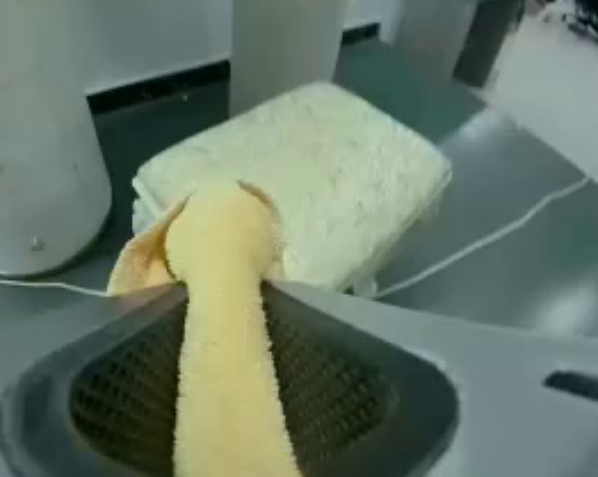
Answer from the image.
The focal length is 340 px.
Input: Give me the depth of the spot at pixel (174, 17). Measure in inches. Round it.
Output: 34 in
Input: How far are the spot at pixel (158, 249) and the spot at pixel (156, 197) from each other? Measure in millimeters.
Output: 267 mm
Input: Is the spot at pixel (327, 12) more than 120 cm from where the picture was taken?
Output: nope
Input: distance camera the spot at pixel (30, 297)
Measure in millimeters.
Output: 631 mm
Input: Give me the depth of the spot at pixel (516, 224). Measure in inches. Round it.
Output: 39 in
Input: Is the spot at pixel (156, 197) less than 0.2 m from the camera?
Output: nope
